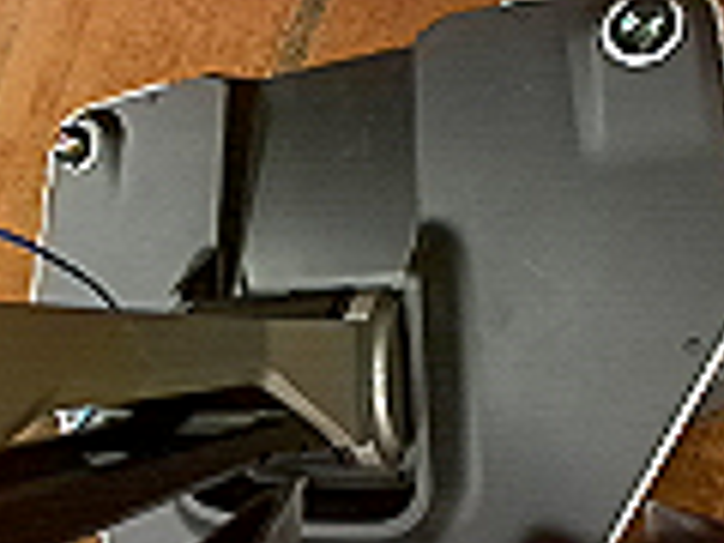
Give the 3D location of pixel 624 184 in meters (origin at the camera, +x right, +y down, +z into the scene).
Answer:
(0.188, -0.063, 0.382)

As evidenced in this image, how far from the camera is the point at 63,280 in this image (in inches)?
22.30

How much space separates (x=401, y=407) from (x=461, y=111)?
23.4 cm

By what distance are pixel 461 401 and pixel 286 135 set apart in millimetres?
310

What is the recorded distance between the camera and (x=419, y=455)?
1.225ft

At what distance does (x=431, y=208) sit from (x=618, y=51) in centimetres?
17.8

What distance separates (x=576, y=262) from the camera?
38.2 centimetres

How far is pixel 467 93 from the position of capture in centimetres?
43.2

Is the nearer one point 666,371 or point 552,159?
point 666,371

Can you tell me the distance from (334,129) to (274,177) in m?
0.075

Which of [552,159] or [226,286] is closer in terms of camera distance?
[552,159]

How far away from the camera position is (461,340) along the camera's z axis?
0.390 m

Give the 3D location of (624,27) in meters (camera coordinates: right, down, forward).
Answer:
(0.192, -0.179, 0.390)

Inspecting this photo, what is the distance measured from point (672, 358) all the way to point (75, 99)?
101.1cm

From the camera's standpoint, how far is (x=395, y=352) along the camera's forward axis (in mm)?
368

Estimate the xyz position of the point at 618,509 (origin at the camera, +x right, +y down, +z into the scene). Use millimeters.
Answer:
(168, 157, 347)

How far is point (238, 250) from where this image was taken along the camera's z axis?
0.524 metres

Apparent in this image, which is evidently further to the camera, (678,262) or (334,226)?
(334,226)

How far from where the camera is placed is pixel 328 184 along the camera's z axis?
0.507 metres

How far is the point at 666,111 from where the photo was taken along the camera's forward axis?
1.242ft

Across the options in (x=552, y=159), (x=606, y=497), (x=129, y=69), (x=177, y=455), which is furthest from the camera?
(x=129, y=69)

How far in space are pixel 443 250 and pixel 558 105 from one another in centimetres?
14.0

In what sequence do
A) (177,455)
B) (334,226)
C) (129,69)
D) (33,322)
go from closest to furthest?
(33,322) < (177,455) < (334,226) < (129,69)
